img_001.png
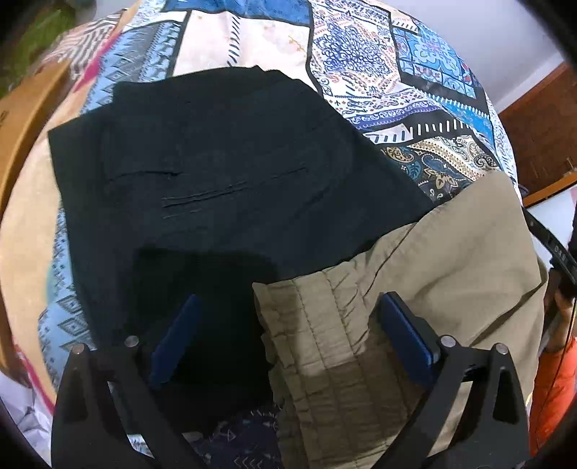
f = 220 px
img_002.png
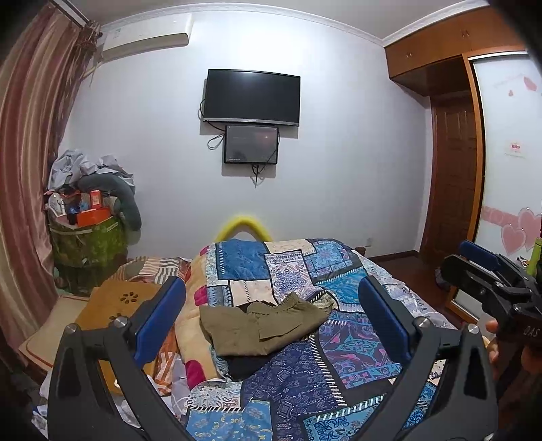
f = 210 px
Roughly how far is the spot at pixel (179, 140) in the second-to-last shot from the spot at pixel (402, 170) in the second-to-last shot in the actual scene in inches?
Roughly 6.6 in.
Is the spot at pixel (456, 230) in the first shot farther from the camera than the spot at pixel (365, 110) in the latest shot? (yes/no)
No.
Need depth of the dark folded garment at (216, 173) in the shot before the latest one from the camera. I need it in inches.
Roughly 5.3 in.
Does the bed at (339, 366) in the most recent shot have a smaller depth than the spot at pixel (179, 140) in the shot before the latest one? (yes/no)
No.
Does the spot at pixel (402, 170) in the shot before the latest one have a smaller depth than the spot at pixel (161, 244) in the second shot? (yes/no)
Yes.
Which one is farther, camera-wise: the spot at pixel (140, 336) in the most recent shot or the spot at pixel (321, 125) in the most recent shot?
The spot at pixel (321, 125) in the most recent shot.
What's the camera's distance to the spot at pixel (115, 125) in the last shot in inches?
Roughly 47.4 in.
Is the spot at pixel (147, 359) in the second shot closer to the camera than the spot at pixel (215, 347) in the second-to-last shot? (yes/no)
Yes.
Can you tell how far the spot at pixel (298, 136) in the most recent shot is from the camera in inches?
Roughly 61.6 in.
